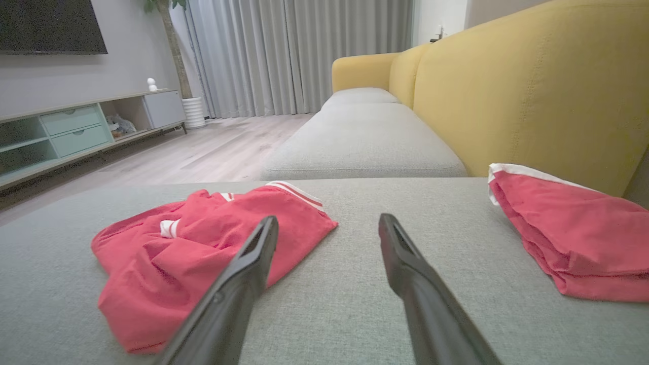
Give me the range from the camera to pixel [295, 116]. Give it in m.
=> 3.45
Does pixel [504, 172] lie beyond 0.2 m of the camera? Return a boolean.
=> True
How much farther off is pixel [390, 23] than pixel [67, 259], in m?
=> 2.76
At what distance from the camera does pixel [237, 89] appear, in m?
=> 3.59
I want to know how far pixel [390, 23] is from pixel [67, 259]. Give it in m.
=> 3.77
Give me the range from the camera to pixel [130, 85]. Give it in m.
=> 2.48
More than 0.5 m between the camera and pixel [322, 328]? Return a boolean.
=> False
